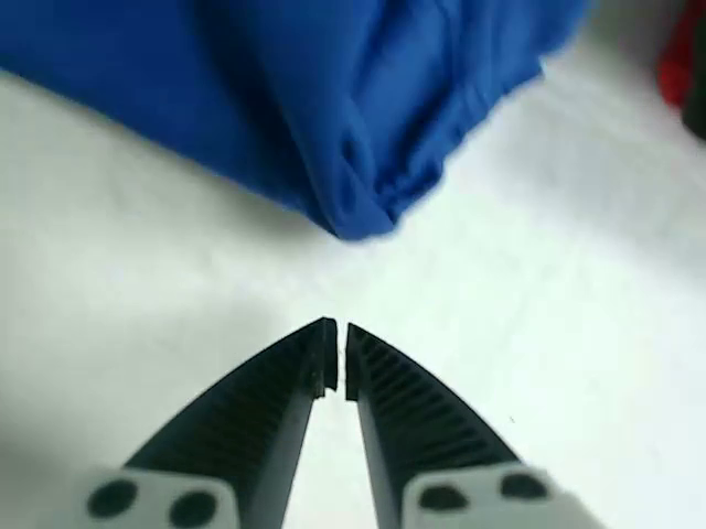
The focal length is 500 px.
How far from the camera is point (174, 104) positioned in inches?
5.01

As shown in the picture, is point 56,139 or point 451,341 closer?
point 56,139

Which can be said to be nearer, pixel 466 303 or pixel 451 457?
pixel 451 457

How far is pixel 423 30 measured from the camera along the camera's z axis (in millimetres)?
101

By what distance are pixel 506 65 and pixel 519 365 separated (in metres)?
0.09

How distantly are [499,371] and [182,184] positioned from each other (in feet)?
0.37

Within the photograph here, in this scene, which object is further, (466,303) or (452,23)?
(466,303)

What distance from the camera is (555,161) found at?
142 millimetres

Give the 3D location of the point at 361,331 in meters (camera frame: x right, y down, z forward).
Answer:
(0.000, 0.016, 0.120)

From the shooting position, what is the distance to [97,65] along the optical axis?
12.4 cm

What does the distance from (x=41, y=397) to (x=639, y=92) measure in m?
0.20

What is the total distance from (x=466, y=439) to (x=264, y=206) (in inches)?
3.33

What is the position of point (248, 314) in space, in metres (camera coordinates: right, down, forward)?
(-0.034, 0.015, 0.149)

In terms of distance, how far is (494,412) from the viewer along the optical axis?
164 mm

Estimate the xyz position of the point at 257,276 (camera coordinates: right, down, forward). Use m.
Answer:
(-0.031, 0.003, 0.146)

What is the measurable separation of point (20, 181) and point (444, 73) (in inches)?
4.49

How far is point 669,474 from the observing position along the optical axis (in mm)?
177

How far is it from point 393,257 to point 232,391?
6.5 cm

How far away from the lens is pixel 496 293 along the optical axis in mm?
152

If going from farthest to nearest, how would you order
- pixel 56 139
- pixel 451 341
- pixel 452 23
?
pixel 451 341 > pixel 56 139 > pixel 452 23

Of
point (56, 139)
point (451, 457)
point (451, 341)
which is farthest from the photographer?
point (451, 341)

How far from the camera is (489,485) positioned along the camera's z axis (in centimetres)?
7.3

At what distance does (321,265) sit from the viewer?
14.6 cm
